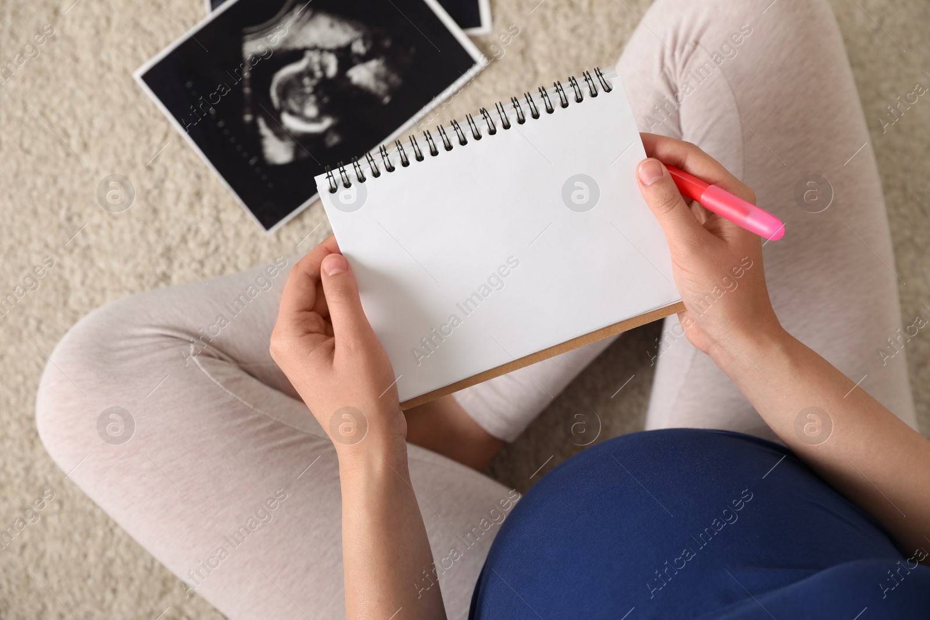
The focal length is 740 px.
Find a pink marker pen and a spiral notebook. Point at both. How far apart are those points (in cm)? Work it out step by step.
Pink marker pen: at (728, 205), depth: about 45.8 cm
Spiral notebook: at (502, 236), depth: about 49.6 cm
Difference in the image plane: about 13.8 cm
Depth difference = 49.6 - 45.8 = 3.8 cm
Distance = sqrt(difference in the image plane^2 + depth difference^2) = sqrt(13.8^2 + 3.8^2) = 14.3 cm
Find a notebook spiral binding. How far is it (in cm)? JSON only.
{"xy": [472, 128], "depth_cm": 48.4}
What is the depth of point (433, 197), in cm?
49.0
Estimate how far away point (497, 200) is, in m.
0.49
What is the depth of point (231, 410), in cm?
58.4
